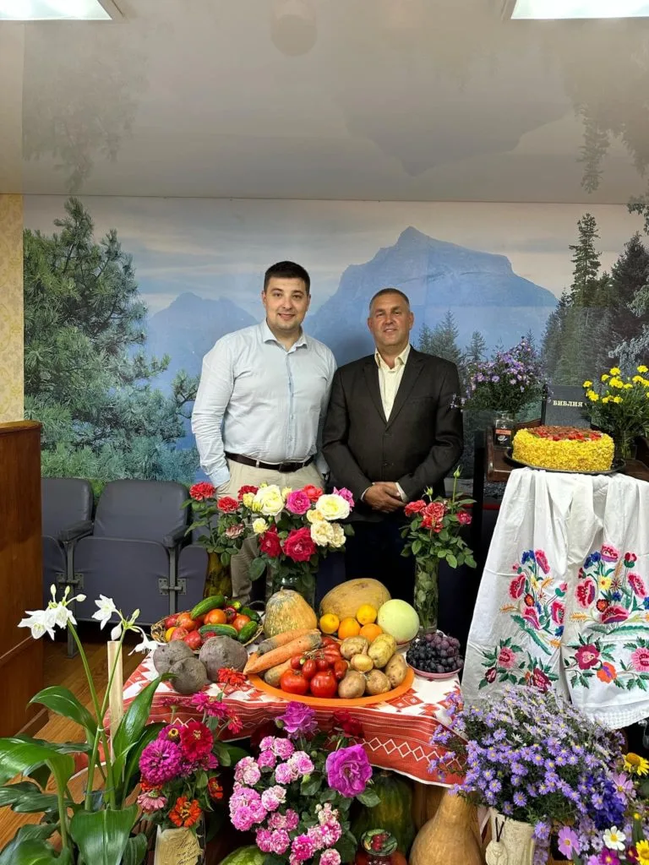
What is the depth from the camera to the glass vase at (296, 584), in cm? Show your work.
Edges: (271, 584), (315, 584)
Real size across the line of sight ≈ 14.3 cm
Size in pixels = 315 - 271 = 44 px
Focal length ≈ 640 px
Distance = focal length · real size / size in pixels = 640 · 14.3 / 44 = 208.0 cm
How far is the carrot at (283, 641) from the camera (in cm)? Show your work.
Edges: (257, 651), (317, 630)
Real size across the line of sight ≈ 18.4 cm
Size in pixels = √((317 - 257)² + (651 - 630)²) = 64 px
Distance = focal length · real size / size in pixels = 640 · 18.4 / 64 = 184.0 cm
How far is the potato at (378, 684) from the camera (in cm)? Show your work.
Edges: (376, 669), (376, 695)
Real size across the line of sight ≈ 7.0 cm
Size in pixels = 695 - 669 = 26 px
Distance = focal length · real size / size in pixels = 640 · 7.0 / 26 = 172.3 cm
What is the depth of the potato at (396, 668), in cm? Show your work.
Edges: (396, 653), (396, 687)
Real size across the line of sight ≈ 9.5 cm
Size in pixels = 687 - 653 = 34 px
Distance = focal length · real size / size in pixels = 640 · 9.5 / 34 = 178.8 cm
